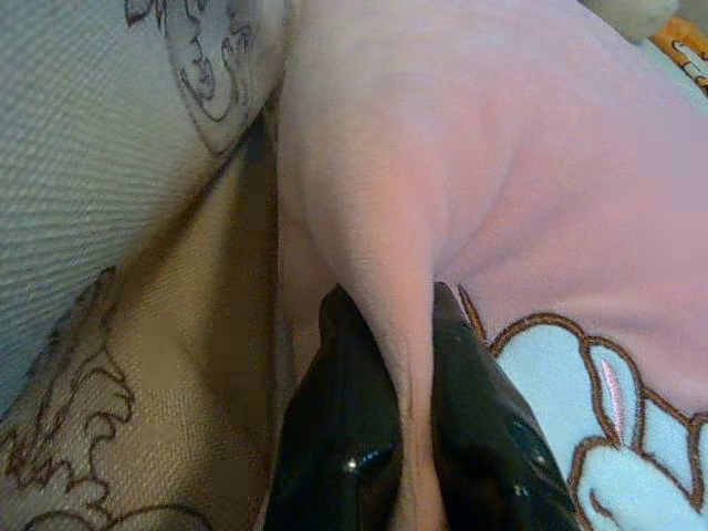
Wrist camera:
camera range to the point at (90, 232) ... 0.089 meters.
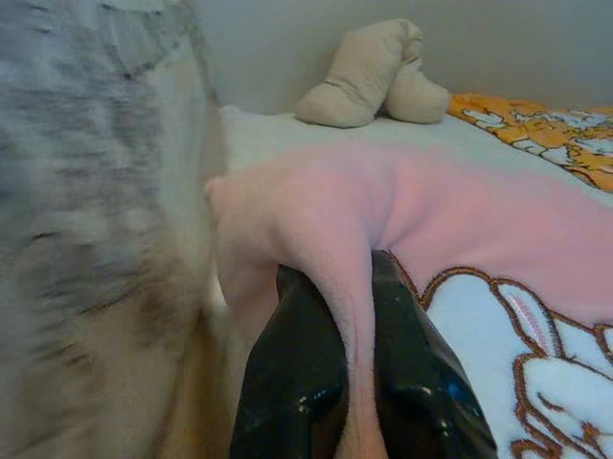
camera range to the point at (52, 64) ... 0.186 meters.
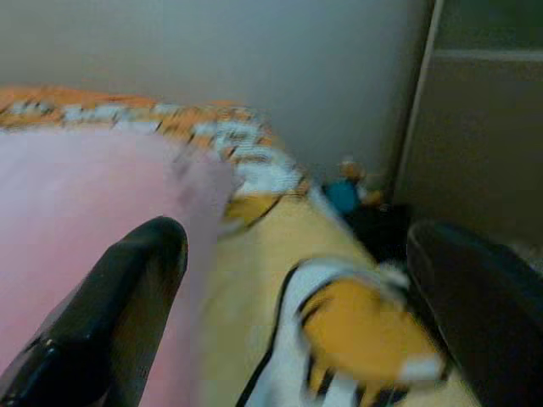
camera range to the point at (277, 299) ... 0.290 meters.
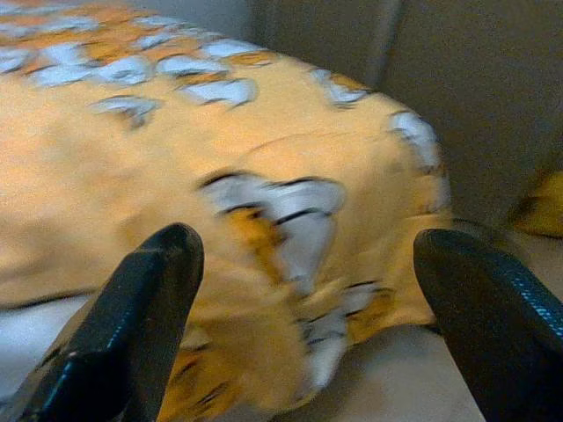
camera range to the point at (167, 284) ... 0.074 meters.
